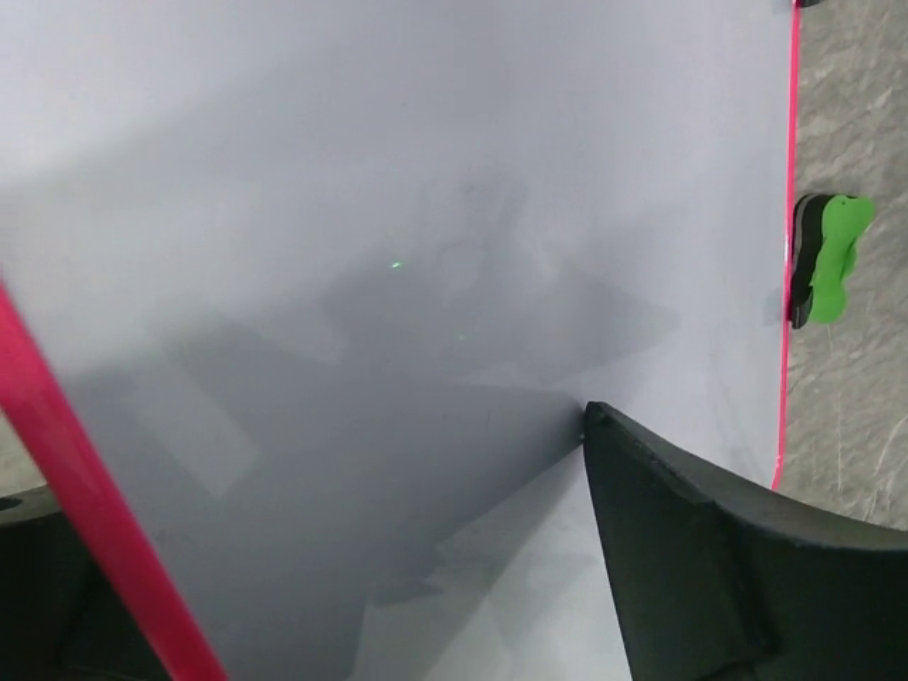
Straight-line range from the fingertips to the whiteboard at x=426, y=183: 7 cm.
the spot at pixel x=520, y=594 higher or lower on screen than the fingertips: Lower.
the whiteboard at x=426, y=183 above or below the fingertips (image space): Above.
